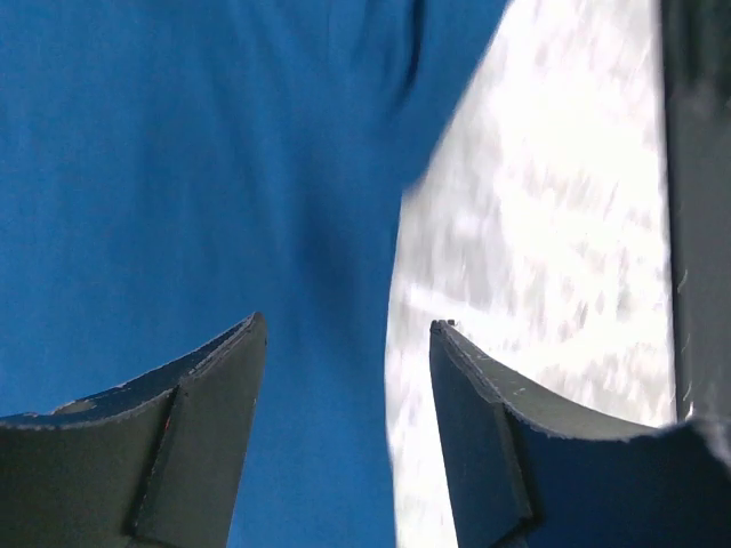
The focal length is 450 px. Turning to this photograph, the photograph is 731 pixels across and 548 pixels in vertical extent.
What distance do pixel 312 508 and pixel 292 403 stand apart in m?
0.060

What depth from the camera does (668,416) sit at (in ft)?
0.858

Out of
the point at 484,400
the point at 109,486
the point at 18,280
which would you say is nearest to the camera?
the point at 109,486

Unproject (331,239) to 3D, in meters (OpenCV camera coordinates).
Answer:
(-0.018, -0.022, 0.258)

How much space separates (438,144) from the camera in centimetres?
26.3

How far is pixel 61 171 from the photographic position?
0.843 ft

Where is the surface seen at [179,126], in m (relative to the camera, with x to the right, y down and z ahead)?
(-0.108, -0.088, 0.260)

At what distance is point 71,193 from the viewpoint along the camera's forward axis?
0.256 metres

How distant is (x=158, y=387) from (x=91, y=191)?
0.219m

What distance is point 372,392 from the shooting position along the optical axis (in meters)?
0.254

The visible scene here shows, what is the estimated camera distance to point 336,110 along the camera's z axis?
0.264m

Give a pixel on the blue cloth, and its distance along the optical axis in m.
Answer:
(171, 171), 0.259 m

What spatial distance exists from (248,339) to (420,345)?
14.8cm

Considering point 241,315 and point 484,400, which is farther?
point 241,315

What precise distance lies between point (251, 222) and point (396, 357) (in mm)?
115

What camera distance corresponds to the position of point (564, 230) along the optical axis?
26.5cm

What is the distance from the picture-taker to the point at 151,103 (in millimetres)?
261

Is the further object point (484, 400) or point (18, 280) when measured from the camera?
point (18, 280)
